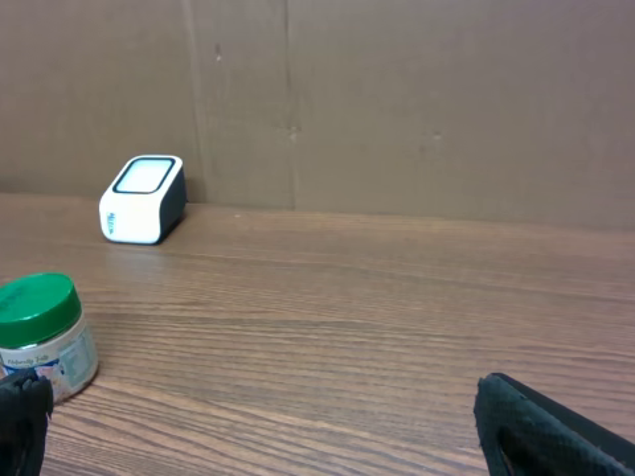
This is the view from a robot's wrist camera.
Query: Along the gripper's pointing direction, would the jar lie beyond a 0.08 m advance? Answer yes or no.
Result: Yes.
Query: Right or left: which way to slide the gripper toward the jar?
Result: Left.
